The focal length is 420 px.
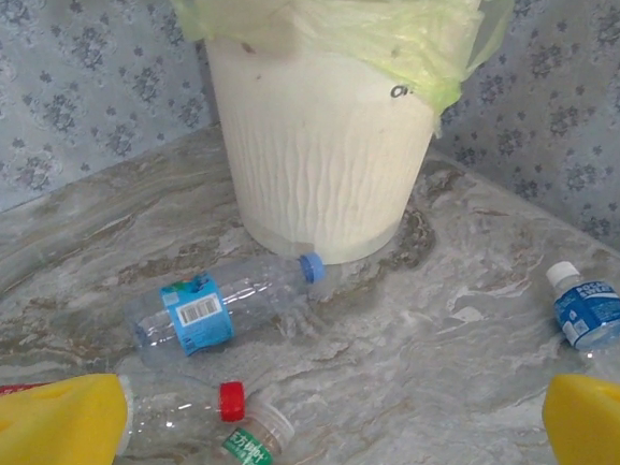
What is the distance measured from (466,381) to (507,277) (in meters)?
0.158

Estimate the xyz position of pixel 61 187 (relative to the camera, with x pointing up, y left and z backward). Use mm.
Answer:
(61, 338, -586)

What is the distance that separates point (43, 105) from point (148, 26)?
0.163 m

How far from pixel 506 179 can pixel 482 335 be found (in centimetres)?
34.5

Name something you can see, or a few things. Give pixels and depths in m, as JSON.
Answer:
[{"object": "red-capped bottle", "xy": [184, 404], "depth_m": 0.386}, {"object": "blue-labelled bottle", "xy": [210, 309], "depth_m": 0.385}]

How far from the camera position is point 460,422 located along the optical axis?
382 mm

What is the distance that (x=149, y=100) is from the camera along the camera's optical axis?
61.0 cm

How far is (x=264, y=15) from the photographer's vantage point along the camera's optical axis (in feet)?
0.953

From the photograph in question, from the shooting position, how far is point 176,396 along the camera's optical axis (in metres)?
0.391

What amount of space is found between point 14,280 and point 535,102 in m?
0.710

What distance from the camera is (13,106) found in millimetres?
495

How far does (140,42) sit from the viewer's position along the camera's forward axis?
55.5cm

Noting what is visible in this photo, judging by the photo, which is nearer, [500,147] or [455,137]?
[500,147]

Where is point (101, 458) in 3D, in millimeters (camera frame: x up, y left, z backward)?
(-47, 43, -87)

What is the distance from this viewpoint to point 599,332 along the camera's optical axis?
1.320ft

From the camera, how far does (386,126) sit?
35.5 cm

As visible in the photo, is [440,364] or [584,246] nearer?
[440,364]

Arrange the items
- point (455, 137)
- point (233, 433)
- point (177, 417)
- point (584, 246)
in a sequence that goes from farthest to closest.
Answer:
point (455, 137), point (584, 246), point (177, 417), point (233, 433)
